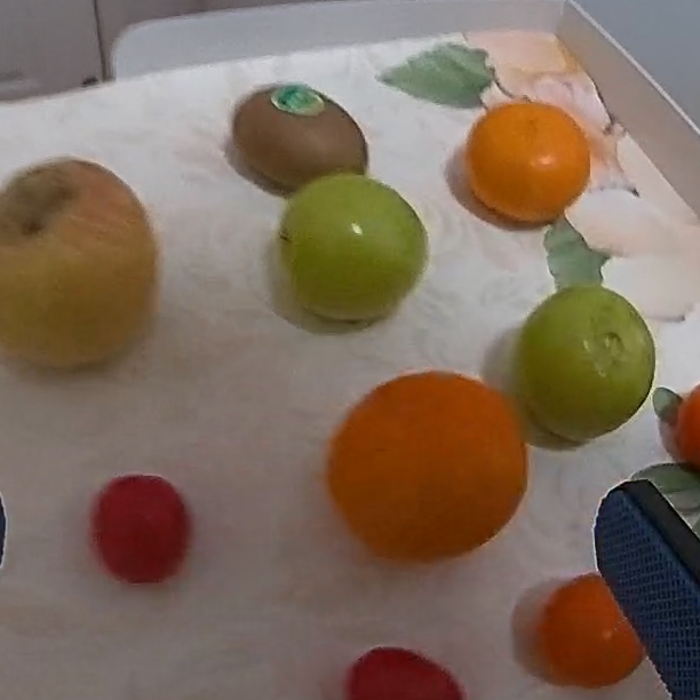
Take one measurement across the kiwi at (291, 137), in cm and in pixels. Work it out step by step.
Real size ≈ 5.7 cm
Opposite edges: (232, 155), (352, 120)
Size in pixels = √((352 - 232)² + (155 - 120)²) = 125 px
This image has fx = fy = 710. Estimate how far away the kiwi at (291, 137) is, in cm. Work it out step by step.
Distance = focal length · real size / size in pixels = 710 · 5.7 / 125 = 32.4 cm
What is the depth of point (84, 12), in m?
1.178
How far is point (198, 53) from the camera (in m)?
0.354
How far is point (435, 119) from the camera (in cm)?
36.5
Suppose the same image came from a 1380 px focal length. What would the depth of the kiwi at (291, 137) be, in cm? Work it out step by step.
Distance = focal length · real size / size in pixels = 1380 · 5.7 / 125 = 62.9 cm
